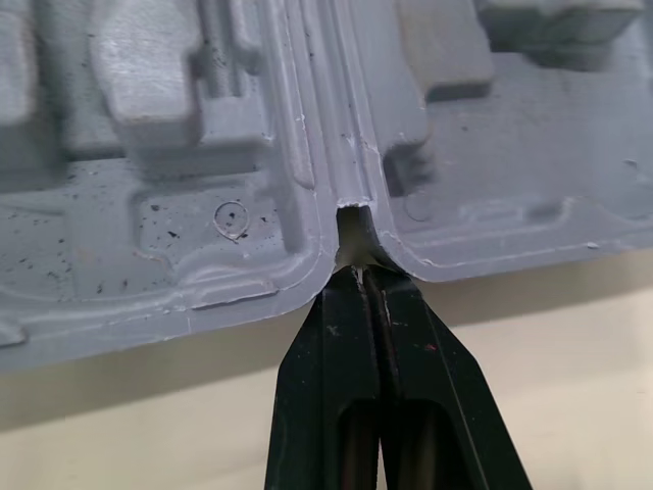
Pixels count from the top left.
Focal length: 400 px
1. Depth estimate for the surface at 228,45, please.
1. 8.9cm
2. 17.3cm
1.
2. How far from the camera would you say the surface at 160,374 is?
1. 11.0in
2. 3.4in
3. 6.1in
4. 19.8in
2.
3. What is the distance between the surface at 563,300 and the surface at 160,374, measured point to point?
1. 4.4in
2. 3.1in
1.
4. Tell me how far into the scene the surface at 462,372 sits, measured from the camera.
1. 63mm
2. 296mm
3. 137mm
1.
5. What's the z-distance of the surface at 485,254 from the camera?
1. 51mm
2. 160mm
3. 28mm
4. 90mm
4.
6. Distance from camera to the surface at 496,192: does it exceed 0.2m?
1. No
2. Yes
1.
